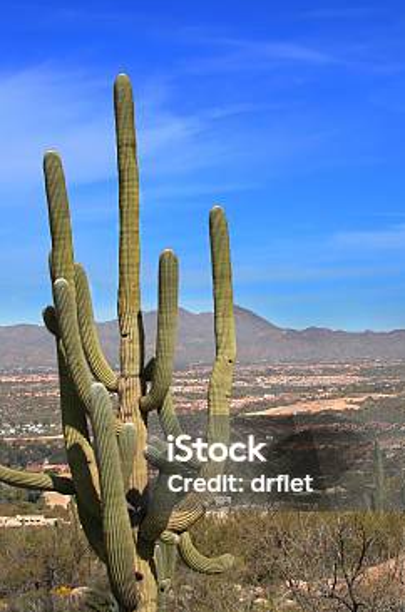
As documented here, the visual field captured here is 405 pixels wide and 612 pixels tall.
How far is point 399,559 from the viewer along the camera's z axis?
904cm

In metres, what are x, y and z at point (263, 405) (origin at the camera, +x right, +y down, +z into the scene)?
(2.23, 3.63, 39.75)

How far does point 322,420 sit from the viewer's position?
2616 centimetres

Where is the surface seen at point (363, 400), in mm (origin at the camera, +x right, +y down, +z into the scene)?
(5502, 3226, 37074)

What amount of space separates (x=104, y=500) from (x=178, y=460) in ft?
1.94

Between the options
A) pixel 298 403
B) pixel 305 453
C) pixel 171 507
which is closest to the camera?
pixel 171 507

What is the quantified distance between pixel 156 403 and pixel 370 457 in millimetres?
12714

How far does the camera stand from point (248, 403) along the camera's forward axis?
42.6 meters

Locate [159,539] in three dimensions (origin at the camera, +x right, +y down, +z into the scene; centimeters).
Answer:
(-32, 174, 816)

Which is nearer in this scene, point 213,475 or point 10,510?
point 213,475

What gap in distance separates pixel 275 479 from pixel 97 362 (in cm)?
945

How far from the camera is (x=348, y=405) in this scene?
34.6m

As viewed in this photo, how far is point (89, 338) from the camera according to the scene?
861cm

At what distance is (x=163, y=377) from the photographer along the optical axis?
8337mm

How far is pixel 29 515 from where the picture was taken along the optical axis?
2595cm

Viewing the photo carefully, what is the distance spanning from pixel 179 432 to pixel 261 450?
5938 mm

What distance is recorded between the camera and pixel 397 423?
28.4 meters

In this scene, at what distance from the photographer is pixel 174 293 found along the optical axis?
27.9ft

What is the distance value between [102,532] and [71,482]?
69 centimetres

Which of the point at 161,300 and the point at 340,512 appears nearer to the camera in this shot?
the point at 161,300

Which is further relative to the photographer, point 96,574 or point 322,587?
point 96,574

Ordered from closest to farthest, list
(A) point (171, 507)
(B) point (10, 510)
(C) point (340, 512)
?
1. (A) point (171, 507)
2. (C) point (340, 512)
3. (B) point (10, 510)

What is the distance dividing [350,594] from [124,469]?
6.12 feet
